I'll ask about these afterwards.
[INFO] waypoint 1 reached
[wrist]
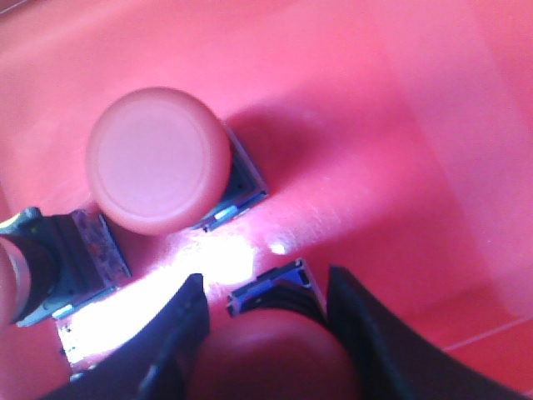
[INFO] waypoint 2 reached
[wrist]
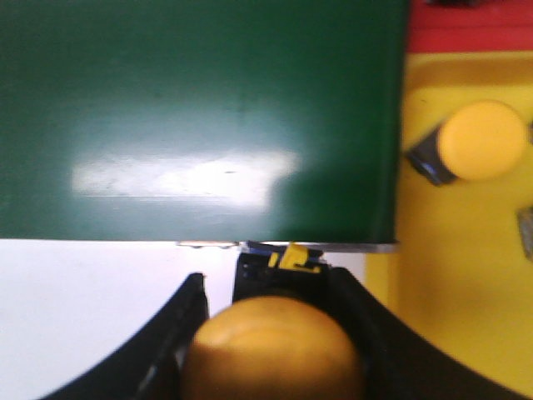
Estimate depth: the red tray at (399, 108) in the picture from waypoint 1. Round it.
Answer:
0.17 meters.
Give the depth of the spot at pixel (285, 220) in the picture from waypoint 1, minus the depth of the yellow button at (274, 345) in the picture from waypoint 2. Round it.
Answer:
0.10 meters.
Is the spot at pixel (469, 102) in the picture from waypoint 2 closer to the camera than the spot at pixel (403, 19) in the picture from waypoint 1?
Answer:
No.
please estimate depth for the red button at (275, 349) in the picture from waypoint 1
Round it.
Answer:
0.08 meters.
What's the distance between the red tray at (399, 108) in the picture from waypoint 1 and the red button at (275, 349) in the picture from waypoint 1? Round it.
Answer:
0.13 meters.
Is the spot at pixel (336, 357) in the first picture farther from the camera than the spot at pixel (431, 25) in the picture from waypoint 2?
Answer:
No.
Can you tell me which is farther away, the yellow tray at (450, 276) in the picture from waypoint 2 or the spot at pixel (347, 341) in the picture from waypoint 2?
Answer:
The yellow tray at (450, 276) in the picture from waypoint 2.
